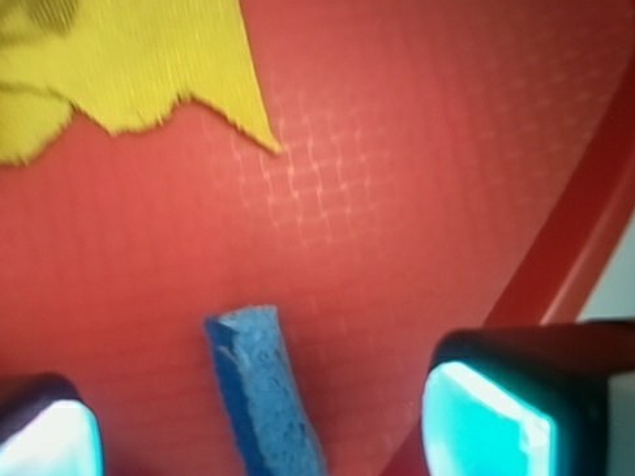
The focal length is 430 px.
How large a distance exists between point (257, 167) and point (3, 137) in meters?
0.084

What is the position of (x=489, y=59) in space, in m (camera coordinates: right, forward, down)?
(0.062, 0.158, -0.064)

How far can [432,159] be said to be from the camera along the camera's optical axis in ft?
0.507

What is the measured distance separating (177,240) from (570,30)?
0.165 m

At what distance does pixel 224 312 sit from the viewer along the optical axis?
143mm

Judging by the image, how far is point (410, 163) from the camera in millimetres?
153

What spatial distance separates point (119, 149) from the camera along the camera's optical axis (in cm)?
13.6

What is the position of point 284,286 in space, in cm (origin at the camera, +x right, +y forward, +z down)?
(-1.1, 14.7, 1.6)

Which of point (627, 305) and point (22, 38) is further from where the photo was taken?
point (627, 305)

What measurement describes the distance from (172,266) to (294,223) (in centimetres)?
4.3

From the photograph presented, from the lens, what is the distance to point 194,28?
0.136 metres

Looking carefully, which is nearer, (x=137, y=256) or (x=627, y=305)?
(x=137, y=256)

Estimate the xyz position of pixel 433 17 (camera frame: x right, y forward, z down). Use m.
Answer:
(0.042, 0.155, -0.079)

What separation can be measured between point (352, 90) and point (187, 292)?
9.0cm

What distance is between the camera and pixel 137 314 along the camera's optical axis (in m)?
0.139

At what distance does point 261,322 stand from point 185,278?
40 millimetres

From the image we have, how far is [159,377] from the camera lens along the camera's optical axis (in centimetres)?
14.0

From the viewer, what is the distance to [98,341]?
136mm

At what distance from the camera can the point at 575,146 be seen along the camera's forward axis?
0.537ft

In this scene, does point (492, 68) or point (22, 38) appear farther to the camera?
point (492, 68)

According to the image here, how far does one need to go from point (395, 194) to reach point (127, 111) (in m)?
0.095
